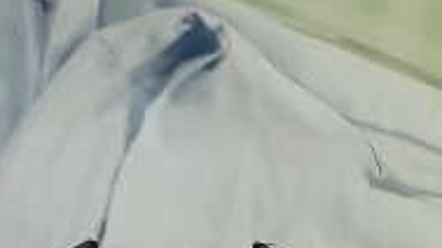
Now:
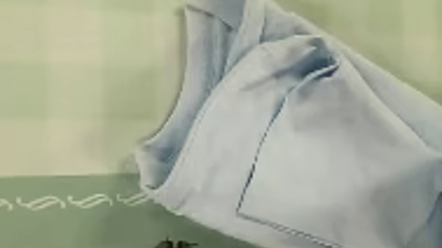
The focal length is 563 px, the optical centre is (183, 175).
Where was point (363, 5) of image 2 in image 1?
out of view
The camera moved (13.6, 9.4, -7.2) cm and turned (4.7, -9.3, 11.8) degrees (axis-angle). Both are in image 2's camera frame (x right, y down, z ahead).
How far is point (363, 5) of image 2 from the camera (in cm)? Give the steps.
Match in image 1: out of view, so can't triangulate
Depth by eye ~ 47.8 cm
